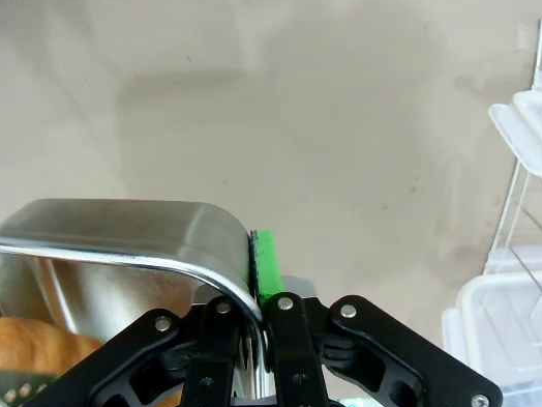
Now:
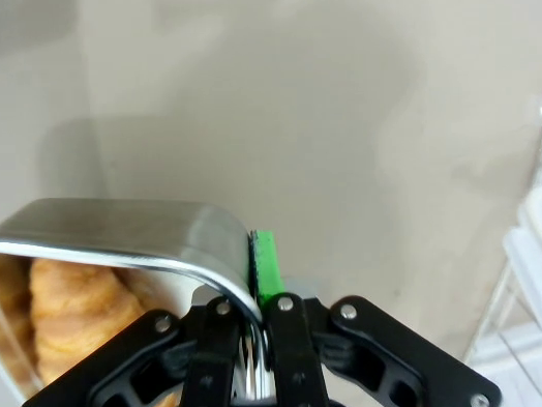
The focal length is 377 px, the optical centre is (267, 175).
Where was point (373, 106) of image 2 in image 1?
[392, 20]
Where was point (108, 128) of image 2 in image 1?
[197, 26]
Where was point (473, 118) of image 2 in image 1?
[471, 38]
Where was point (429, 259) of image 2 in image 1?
[442, 156]
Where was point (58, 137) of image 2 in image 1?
[157, 32]
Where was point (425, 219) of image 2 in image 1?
[436, 117]
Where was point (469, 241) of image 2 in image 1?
[476, 146]
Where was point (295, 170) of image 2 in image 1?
[333, 64]
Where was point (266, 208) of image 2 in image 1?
[310, 93]
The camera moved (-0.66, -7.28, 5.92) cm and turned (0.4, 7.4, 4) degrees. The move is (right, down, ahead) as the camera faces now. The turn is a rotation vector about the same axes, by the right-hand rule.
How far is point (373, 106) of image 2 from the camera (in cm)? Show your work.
Match in image 1: (392, 20)
Lens distortion: too large to triangulate
Depth by eye ≈ 18.0 cm
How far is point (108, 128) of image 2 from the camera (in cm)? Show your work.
Match in image 1: (197, 26)
Lens distortion: too large to triangulate
Depth by eye ≈ 17.6 cm
